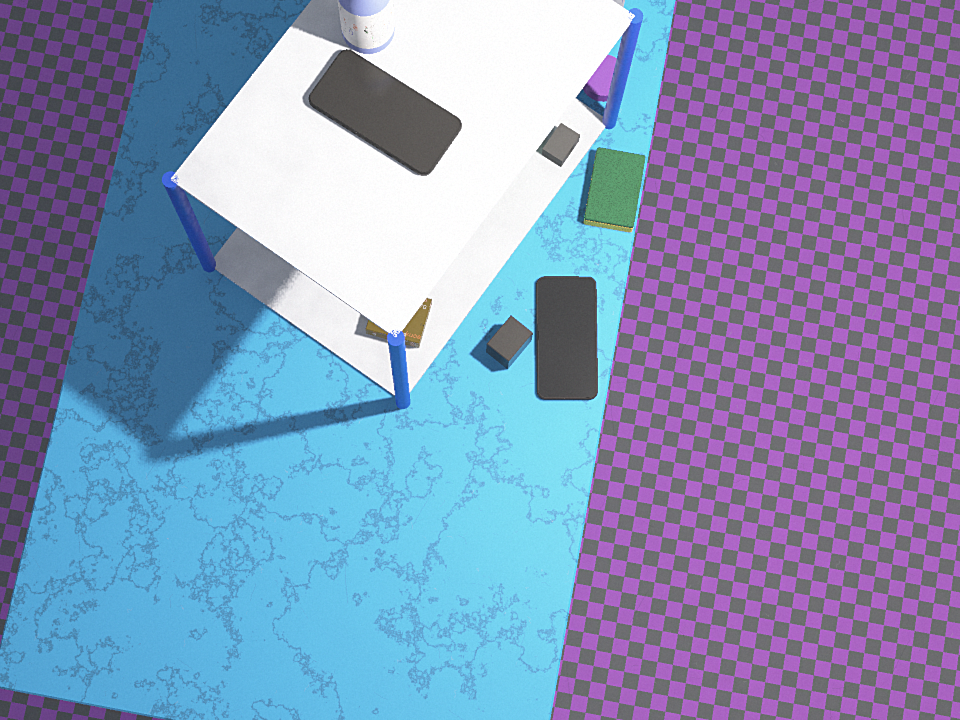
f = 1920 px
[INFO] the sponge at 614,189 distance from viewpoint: 2.23 m.
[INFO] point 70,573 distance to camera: 2.15 m.
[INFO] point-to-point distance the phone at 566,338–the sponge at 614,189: 0.18 m.
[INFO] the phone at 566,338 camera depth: 2.21 m.
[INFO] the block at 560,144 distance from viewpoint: 2.24 m.
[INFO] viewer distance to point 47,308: 2.96 m.
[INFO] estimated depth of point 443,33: 1.95 m.
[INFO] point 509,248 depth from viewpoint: 2.23 m.
